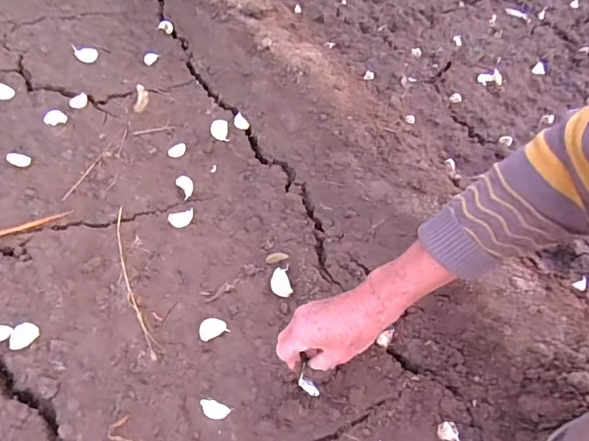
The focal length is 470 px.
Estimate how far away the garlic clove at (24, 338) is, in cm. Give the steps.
Edge pixels: (9, 336), (39, 336)
Real size ≈ 3.4 cm
Apparent size = 39 − 9 = 30 px
Depth = focal length × real size / apparent size = 470 × 3.4 / 30 = 53.3 cm
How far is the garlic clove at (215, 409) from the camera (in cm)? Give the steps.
Edge pixels: (199, 400), (229, 415)
Real size ≈ 3.6 cm
Apparent size = √((229 − 199)² + (415 − 400)²) = 34 px
Depth = focal length × real size / apparent size = 470 × 3.6 / 34 = 49.8 cm
